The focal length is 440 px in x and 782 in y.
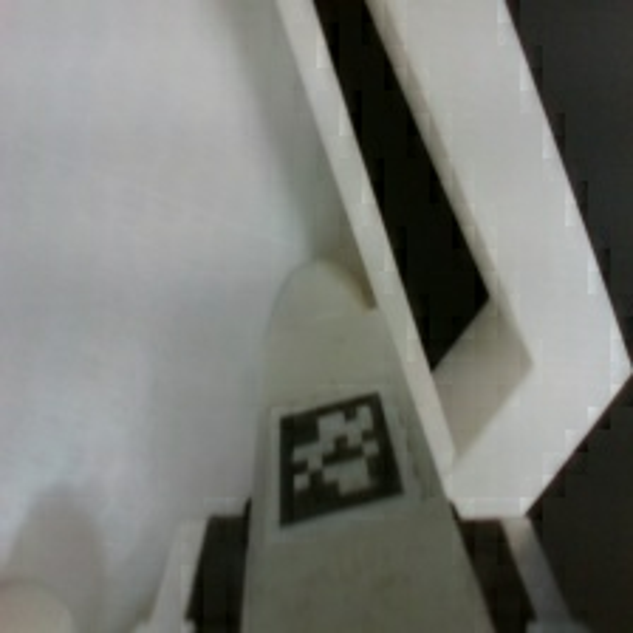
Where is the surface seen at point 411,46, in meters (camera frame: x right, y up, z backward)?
(0.020, 0.033, -0.099)

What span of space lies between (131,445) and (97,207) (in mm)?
43

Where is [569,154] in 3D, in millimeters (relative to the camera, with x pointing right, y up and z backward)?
(74, 26, -133)

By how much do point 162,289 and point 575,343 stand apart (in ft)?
0.375

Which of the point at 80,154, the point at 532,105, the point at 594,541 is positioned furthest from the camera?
the point at 594,541

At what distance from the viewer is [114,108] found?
12.3cm

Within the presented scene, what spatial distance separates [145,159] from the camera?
0.413ft

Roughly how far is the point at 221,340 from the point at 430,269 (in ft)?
0.214

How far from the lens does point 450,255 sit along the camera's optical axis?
136 mm

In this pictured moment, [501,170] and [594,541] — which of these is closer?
[501,170]

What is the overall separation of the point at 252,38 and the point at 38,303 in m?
0.078

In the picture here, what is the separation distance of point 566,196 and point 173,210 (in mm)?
103

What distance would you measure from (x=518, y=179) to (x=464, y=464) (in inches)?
1.72

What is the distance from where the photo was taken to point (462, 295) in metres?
0.139

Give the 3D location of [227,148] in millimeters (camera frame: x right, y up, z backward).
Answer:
(-26, 26, -126)

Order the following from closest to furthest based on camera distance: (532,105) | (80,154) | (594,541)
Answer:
1. (532,105)
2. (80,154)
3. (594,541)

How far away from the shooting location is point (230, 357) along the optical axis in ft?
0.454

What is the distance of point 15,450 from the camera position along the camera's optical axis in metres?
0.141

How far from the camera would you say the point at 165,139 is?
12.5 centimetres

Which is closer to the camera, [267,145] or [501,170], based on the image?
[501,170]

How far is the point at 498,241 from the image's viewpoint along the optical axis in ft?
0.355

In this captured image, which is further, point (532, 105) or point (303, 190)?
point (303, 190)

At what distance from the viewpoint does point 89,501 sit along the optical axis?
145 mm
